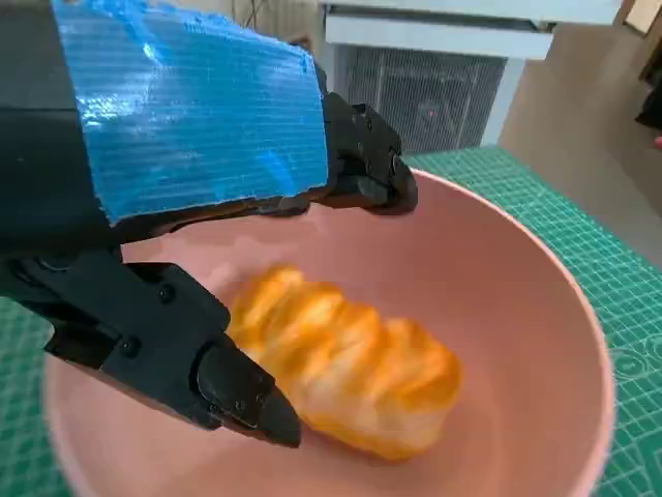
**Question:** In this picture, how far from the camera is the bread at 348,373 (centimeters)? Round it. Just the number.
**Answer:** 17

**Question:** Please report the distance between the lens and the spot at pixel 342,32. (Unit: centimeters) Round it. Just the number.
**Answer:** 92

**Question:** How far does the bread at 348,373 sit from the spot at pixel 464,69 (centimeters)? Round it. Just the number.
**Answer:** 105

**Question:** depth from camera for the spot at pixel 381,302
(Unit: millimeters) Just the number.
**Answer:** 241

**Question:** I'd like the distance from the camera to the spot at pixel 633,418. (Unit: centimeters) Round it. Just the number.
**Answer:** 22

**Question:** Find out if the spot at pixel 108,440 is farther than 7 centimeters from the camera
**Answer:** Yes.

